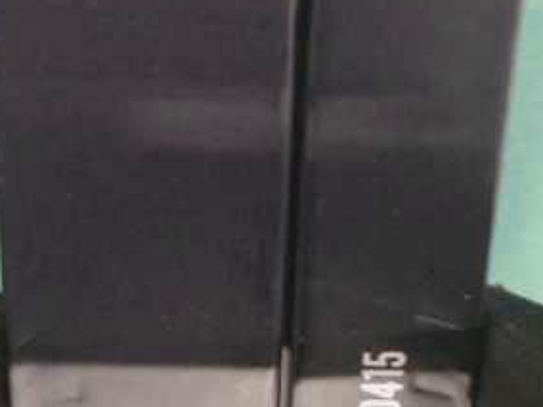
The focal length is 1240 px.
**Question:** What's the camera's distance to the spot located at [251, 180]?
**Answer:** That's 12.4 cm.

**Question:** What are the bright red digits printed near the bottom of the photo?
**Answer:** The digits near the bottom are white, not red, and the clearly readable ones are 415.

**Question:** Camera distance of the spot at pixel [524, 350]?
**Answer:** The depth is 12.0 cm.

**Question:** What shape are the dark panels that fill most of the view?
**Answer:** Flat and rectangular

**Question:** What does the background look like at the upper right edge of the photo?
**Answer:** A plain pale green surface

